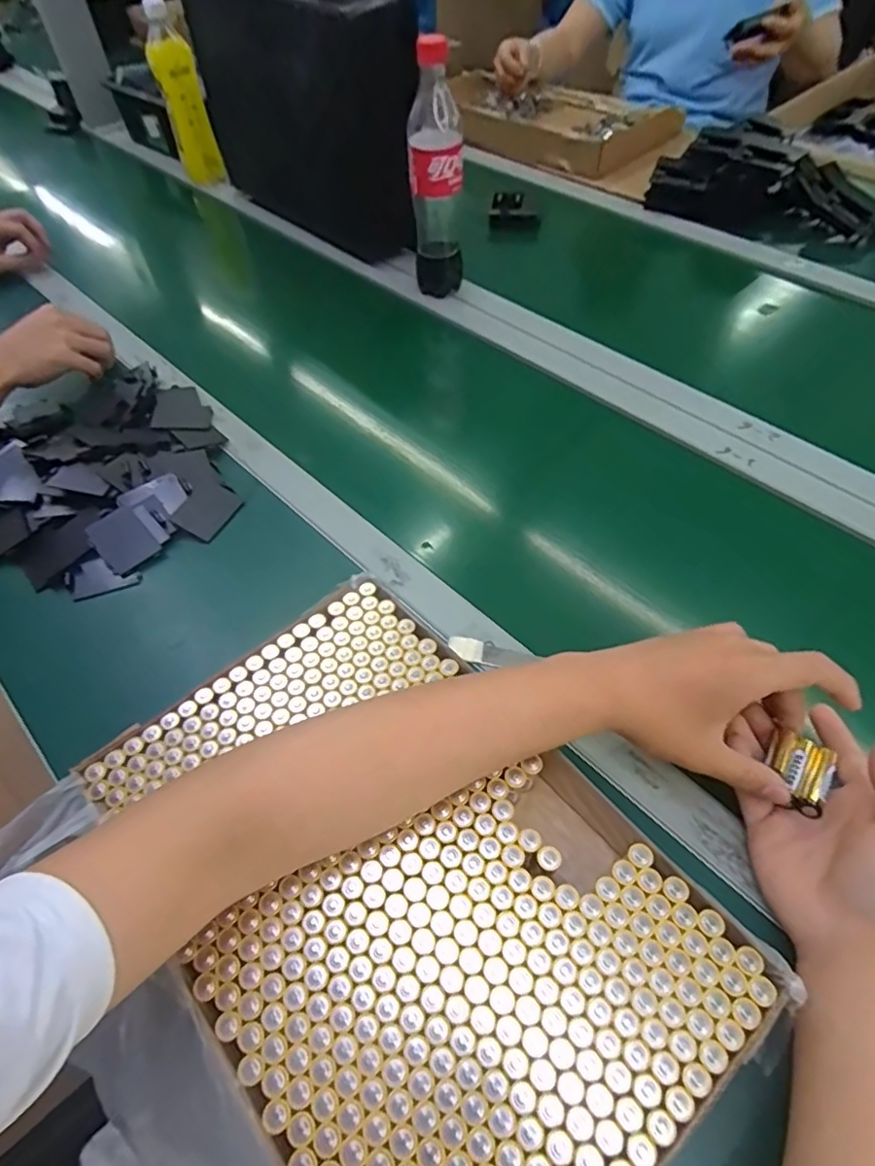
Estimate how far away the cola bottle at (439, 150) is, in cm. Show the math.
Edge pixels: (436, 32), (434, 298)
Physical size ≈ 32.3 cm
Size in the image = √((436 - 434)² + (298 - 32)²) = 266 px
Focal length ≈ 590 px
Depth = focal length · physical size / size in the image = 590 · 32.3 / 266 = 71.6 cm
